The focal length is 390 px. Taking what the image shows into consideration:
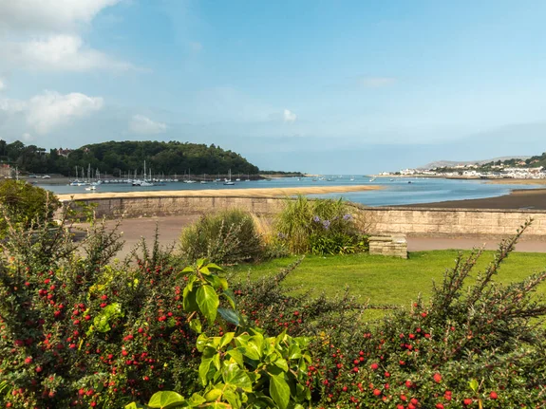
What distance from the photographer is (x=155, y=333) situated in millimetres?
2056

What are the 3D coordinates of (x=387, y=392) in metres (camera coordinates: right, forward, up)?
(0.48, 1.65, -0.79)

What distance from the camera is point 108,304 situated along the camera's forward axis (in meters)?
2.05

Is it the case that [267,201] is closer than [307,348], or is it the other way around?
[307,348]

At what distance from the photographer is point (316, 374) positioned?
1995 millimetres

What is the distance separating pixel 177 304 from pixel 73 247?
0.80m

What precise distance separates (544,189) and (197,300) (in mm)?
79144

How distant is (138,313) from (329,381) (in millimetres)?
1080

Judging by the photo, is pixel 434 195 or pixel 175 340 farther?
pixel 434 195

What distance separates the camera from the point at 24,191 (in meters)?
11.4

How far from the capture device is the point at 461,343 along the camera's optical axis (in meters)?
1.77

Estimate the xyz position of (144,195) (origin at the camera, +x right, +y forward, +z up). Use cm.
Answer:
(-642, 1963, 42)

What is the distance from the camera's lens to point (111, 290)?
2.19 meters

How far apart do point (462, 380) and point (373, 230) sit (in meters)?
12.7

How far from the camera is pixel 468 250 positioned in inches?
438

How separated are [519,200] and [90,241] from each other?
152ft

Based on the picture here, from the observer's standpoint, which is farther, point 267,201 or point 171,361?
point 267,201

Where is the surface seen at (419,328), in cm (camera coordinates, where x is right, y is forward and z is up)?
(75, 204, -64)

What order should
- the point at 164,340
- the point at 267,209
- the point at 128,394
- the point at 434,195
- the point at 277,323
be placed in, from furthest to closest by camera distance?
1. the point at 434,195
2. the point at 267,209
3. the point at 277,323
4. the point at 164,340
5. the point at 128,394

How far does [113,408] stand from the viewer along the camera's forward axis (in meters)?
1.71

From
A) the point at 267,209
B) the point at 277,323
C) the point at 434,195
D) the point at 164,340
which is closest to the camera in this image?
the point at 164,340

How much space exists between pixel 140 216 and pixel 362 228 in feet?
36.2

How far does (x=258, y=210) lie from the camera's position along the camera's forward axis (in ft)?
63.3
